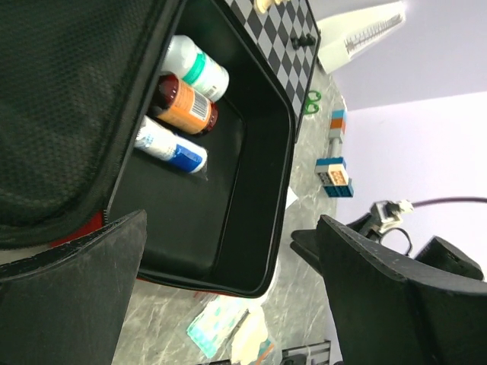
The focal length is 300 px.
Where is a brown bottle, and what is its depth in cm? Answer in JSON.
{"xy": [181, 106], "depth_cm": 27.9}
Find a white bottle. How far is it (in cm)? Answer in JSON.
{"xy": [186, 61], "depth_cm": 28.7}
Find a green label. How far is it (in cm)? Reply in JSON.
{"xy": [193, 74], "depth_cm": 29.9}
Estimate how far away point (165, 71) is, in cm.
27.8
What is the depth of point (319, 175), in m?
0.73
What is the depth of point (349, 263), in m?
0.10
